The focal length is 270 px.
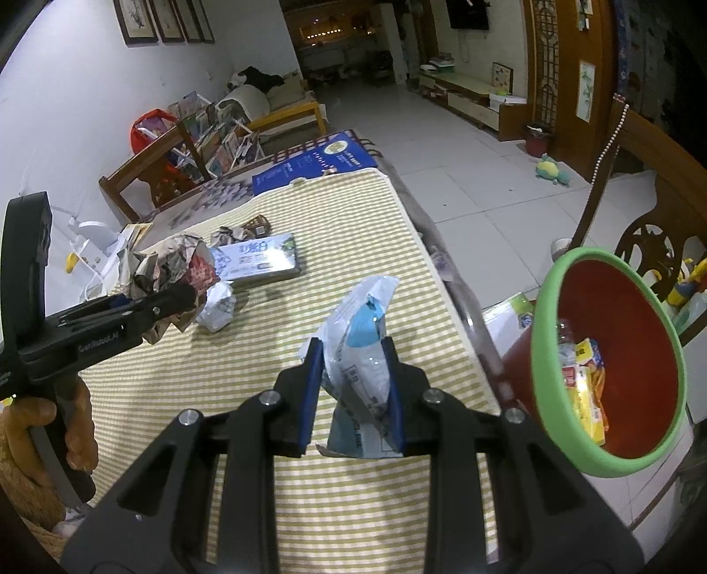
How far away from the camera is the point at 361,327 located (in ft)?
0.380

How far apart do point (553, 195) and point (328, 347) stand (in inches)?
77.72

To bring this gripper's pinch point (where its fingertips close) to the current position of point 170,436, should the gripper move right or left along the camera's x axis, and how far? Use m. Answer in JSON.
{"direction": "left", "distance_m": 0.054}

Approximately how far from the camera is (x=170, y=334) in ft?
1.139

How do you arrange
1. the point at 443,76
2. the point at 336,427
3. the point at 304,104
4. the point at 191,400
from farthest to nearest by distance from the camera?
1. the point at 443,76
2. the point at 304,104
3. the point at 191,400
4. the point at 336,427

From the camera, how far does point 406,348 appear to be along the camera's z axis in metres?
0.266

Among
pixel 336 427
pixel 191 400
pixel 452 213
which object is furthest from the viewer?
pixel 452 213

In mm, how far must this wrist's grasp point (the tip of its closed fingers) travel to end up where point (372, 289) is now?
32

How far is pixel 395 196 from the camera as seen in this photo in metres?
0.427

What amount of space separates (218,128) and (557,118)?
8.157 ft

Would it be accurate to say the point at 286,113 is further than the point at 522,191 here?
Yes

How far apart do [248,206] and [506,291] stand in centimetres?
109.3

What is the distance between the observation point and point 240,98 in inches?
66.87

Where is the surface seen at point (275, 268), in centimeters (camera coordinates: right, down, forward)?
(-9.6, -1.0, 33.1)

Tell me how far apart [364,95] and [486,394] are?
4.462 m

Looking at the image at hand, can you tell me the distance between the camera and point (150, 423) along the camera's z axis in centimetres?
25.4

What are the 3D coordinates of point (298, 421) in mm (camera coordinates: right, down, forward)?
(-16, 43, 72)

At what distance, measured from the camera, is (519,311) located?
46.1 centimetres

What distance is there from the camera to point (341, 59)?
4.009 m

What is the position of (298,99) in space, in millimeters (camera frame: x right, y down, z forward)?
(-634, -2111, 2698)

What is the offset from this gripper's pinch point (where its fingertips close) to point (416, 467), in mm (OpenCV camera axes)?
(55, 129, 60)

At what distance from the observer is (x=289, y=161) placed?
1.971ft

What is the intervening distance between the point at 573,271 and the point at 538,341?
0.362 feet

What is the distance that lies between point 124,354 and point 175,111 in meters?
1.404

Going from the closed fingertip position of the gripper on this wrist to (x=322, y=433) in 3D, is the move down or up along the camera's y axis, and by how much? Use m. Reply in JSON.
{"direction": "down", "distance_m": 0.111}

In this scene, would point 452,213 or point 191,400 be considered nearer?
point 191,400

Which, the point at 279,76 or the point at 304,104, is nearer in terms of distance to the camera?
the point at 304,104
